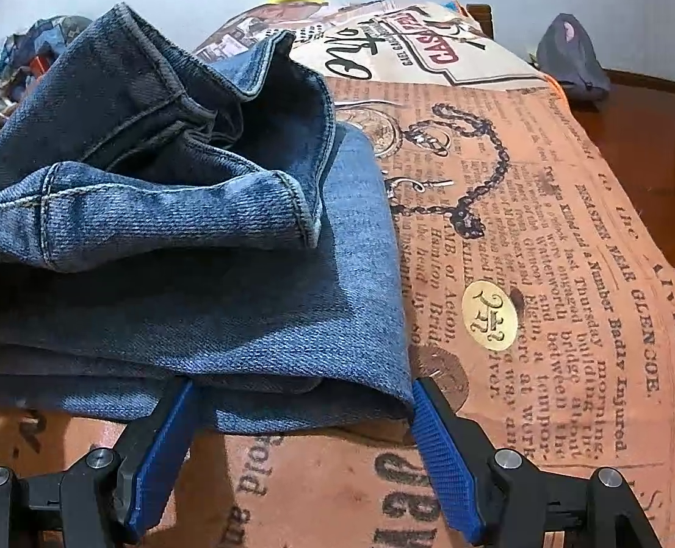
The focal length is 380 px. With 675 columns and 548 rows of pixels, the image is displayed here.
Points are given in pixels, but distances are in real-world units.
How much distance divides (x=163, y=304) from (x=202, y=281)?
15 millimetres

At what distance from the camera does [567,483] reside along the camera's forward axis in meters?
0.066

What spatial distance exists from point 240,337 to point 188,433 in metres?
0.033

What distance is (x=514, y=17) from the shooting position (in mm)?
1267

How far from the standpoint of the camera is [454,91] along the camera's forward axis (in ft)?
1.247

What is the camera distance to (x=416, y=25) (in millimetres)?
477

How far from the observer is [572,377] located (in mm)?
148

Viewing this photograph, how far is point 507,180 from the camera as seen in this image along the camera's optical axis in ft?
0.879

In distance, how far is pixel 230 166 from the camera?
0.365 ft

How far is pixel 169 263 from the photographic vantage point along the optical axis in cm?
11.7

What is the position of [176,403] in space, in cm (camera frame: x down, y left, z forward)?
(3.5, 4.4, 9.2)

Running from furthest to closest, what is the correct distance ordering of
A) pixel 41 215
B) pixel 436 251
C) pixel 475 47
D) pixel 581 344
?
pixel 475 47, pixel 436 251, pixel 581 344, pixel 41 215

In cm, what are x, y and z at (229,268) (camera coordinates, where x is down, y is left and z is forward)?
(-0.2, 3.5, 11.9)

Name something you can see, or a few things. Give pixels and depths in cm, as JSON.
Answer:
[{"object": "bed", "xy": [587, 266], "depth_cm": 19.4}]

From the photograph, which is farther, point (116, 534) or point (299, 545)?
point (299, 545)

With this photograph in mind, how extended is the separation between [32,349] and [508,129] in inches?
15.22

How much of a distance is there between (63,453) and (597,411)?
225 millimetres

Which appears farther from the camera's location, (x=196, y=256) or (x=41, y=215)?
(x=196, y=256)
